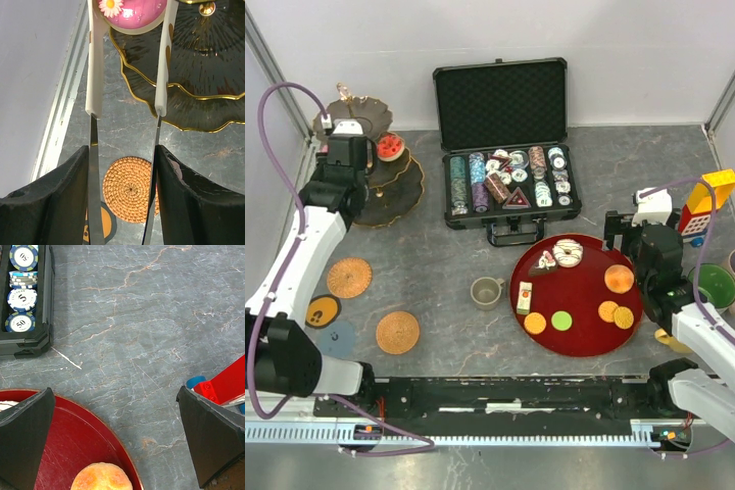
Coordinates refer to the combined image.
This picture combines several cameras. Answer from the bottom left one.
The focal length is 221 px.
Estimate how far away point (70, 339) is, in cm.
33.5
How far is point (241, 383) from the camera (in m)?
0.223
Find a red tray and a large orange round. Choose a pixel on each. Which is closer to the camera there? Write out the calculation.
Red tray: at (71, 449), depth ~ 26.5 cm
Large orange round: at (102, 477), depth ~ 22.6 cm
Comparison: 22.6 < 26.5
Answer: large orange round
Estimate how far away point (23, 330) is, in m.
0.291
